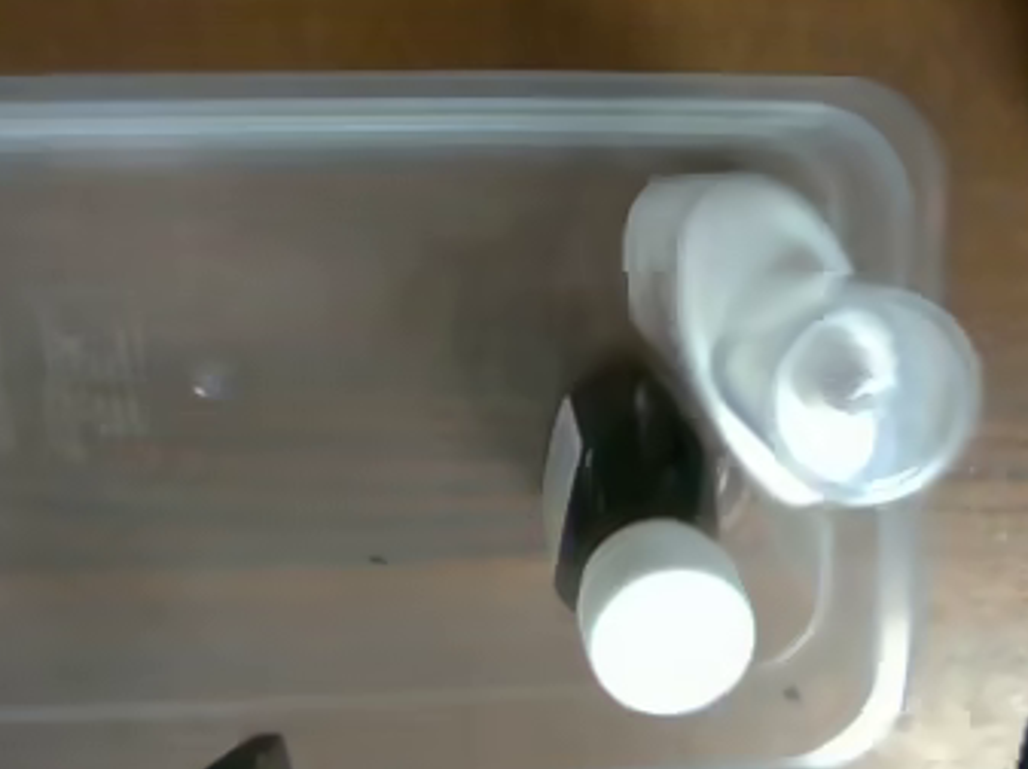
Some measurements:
> Estimate the white cap at 666,602's real width, not how big it looks in the image. No need to be exact.
0.03 m.
> What distance is there between the white cap at 666,602 and the container at 123,352?
A: 0.02 m B: 0.17 m C: 0.05 m D: 0.09 m
B: 0.17 m
